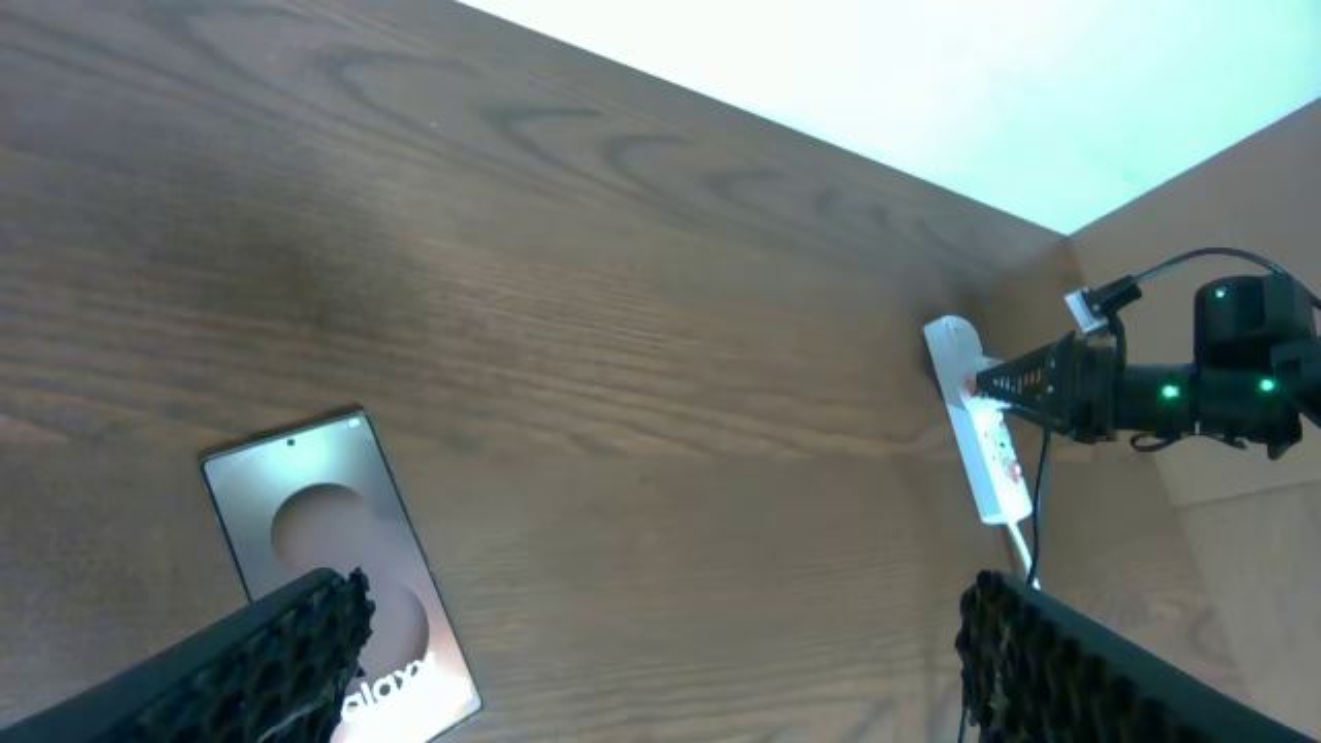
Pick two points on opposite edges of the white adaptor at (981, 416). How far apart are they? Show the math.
Real size ≈ 20.7 cm
Endpoints: (952, 317), (1014, 524)
Size in pixels = √((1014 - 952)² + (524 - 317)²) = 216 px
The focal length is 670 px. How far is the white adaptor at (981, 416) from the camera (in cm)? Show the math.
Depth = focal length × real size / size in pixels = 670 × 20.7 / 216 = 64.2 cm
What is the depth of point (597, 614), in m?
0.39
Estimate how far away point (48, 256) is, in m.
0.30
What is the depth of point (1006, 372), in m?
0.57
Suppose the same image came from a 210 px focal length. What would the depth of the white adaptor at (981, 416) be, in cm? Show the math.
Depth = focal length × real size / size in pixels = 210 × 20.7 / 216 = 20.1 cm
